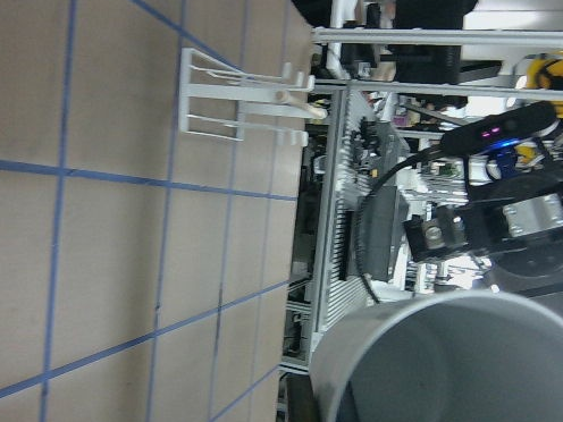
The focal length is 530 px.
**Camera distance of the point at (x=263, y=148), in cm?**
about 89.9 cm

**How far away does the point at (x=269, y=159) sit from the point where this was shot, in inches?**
about 36.2 in

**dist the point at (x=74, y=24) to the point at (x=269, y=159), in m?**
about 0.459 m

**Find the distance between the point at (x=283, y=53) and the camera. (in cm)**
about 91.7 cm

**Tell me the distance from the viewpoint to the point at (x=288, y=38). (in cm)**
about 93.4 cm

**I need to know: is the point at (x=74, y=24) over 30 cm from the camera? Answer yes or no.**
yes

